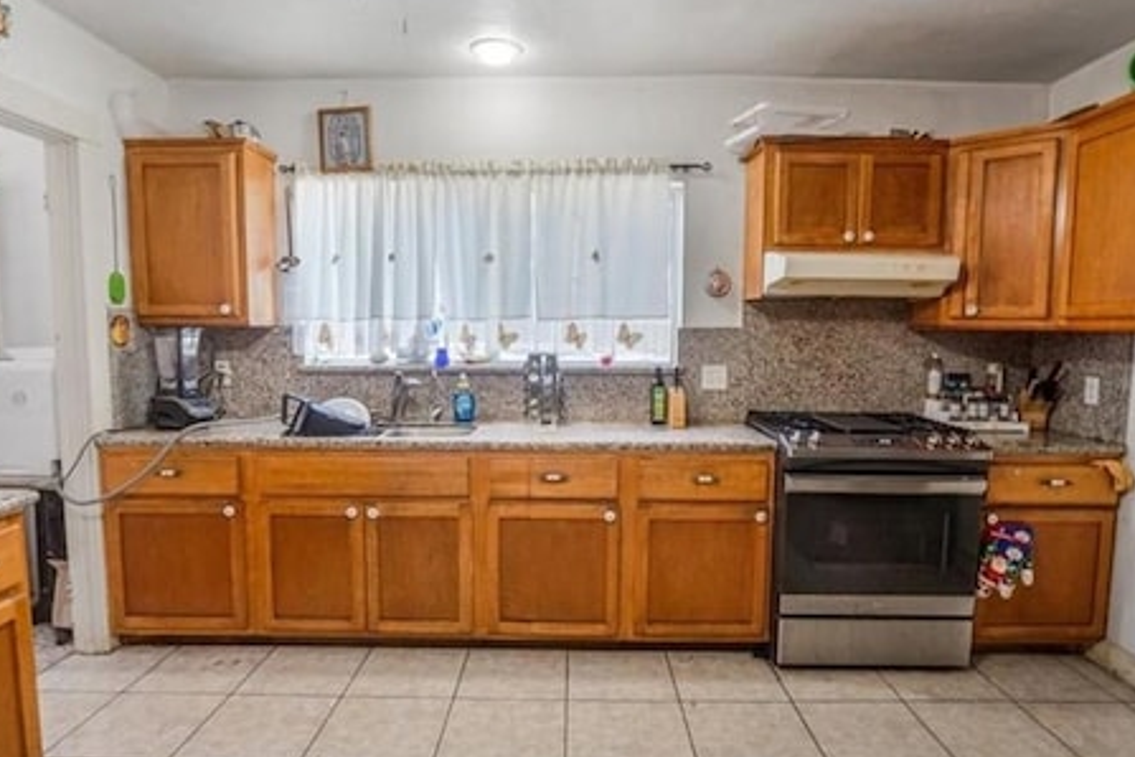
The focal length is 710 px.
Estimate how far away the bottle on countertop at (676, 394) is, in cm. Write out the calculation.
Edge pixels: (678, 367), (678, 429)
Physical size ≈ 28.1 cm
Size in pixels = 429 - 367 = 62 px
Distance = focal length · physical size / size in pixels = 710 · 28.1 / 62 = 321.8 cm
